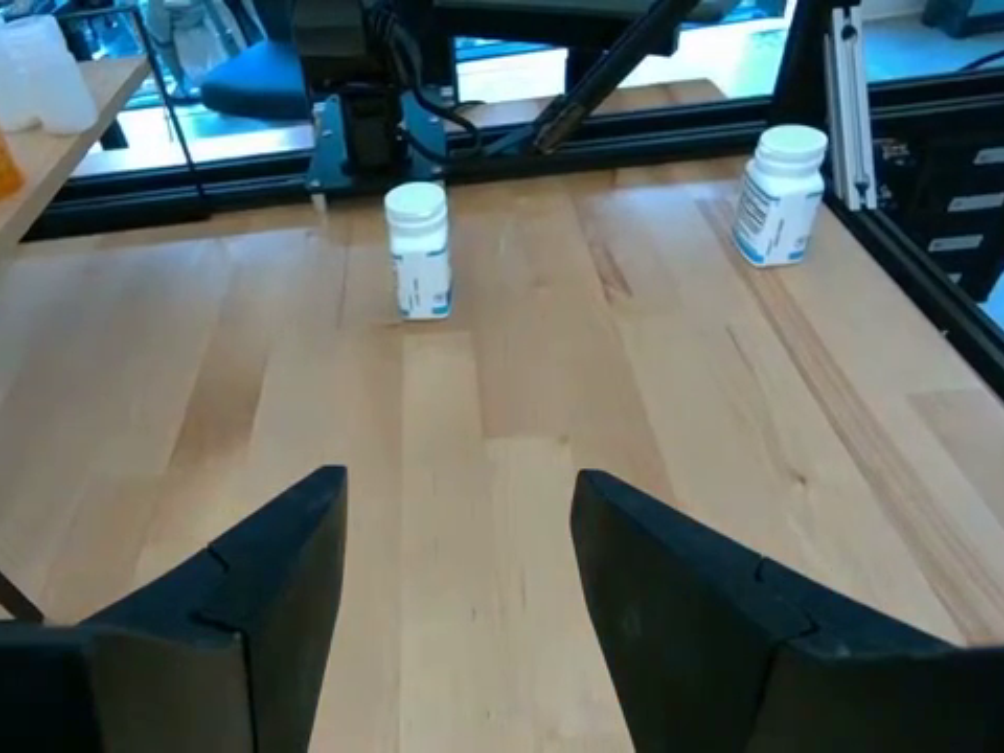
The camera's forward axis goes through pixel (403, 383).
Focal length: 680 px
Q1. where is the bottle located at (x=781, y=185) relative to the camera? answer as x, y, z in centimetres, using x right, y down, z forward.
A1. (24.5, -12.8, 43.6)

